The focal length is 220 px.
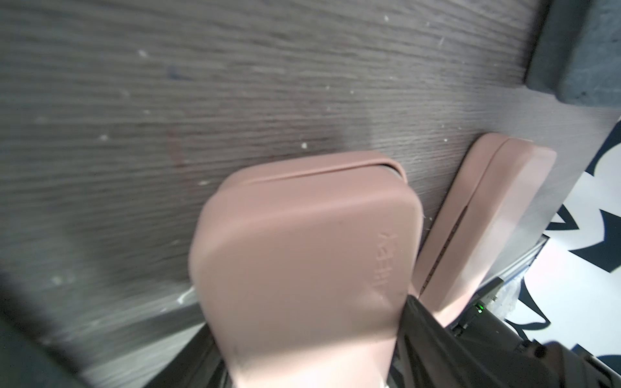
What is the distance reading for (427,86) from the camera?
0.315 feet

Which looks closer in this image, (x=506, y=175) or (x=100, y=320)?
(x=100, y=320)

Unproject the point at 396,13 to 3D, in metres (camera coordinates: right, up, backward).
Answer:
(0.028, 0.056, -0.074)

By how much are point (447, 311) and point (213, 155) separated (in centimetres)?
19.9

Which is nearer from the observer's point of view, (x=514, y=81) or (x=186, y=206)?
(x=186, y=206)

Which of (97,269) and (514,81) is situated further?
(514,81)

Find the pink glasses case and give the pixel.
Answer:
[302,252]

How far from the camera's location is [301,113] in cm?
7.3

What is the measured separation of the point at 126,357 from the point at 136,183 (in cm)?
6.6

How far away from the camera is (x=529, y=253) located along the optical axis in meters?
0.44

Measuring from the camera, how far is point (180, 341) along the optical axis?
73 millimetres

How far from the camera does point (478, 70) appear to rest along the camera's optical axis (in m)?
0.11

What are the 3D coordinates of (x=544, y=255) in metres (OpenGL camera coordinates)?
(0.521, -0.143, -0.488)

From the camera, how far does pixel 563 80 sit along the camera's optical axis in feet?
0.38

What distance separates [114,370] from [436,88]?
16.8 centimetres

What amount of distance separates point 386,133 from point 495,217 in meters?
0.10

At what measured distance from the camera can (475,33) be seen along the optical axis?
9.6 cm

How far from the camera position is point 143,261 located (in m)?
0.07
